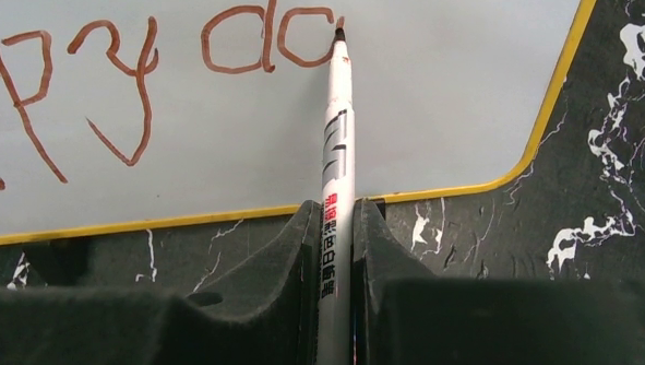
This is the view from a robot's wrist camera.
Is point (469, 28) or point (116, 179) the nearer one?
point (469, 28)
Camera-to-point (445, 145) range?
223mm
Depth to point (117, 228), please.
245mm
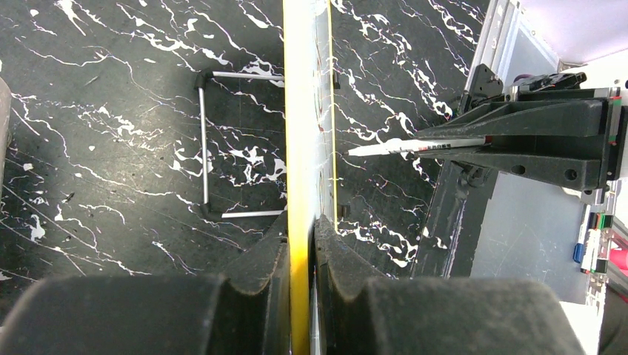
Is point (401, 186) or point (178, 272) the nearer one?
point (178, 272)
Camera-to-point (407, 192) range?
462mm
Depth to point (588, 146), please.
214mm
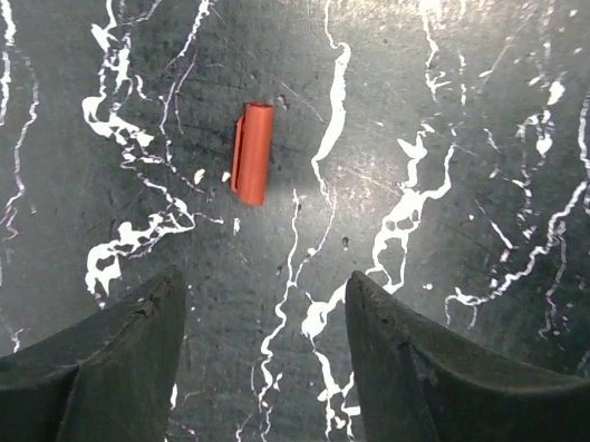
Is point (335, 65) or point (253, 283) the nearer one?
point (335, 65)
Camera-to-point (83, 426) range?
63mm
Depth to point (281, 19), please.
187mm
